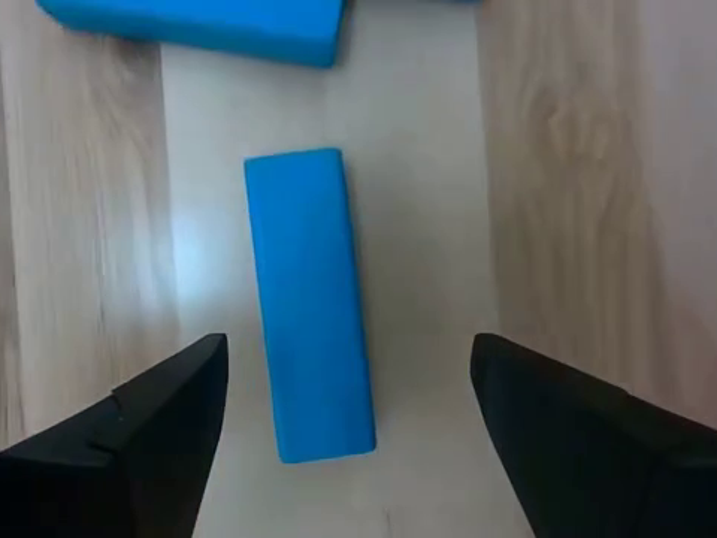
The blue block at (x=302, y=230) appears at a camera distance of 127 millimetres.
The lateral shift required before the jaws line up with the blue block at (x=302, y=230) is 10 millimetres left.
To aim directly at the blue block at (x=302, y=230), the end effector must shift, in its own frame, up.
